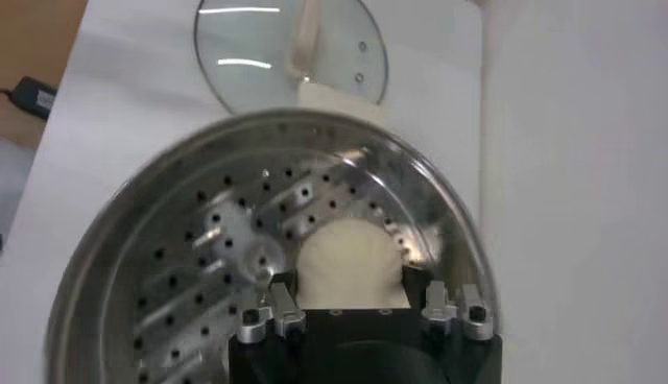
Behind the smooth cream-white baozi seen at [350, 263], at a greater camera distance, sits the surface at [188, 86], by 22.1cm.
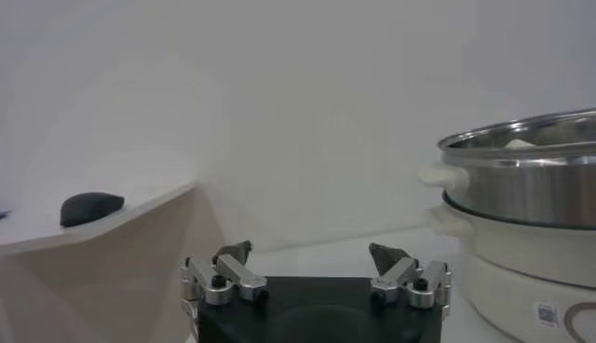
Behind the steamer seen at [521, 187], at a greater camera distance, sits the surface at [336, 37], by 35.4cm.
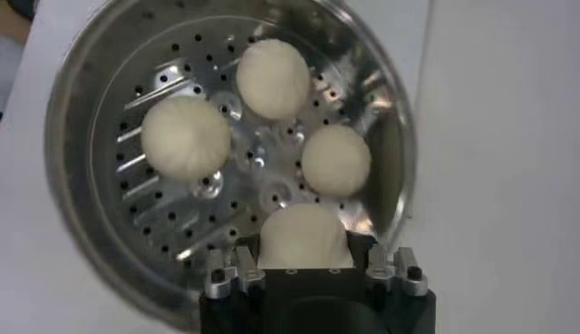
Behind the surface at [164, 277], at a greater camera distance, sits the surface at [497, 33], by 29.8cm.
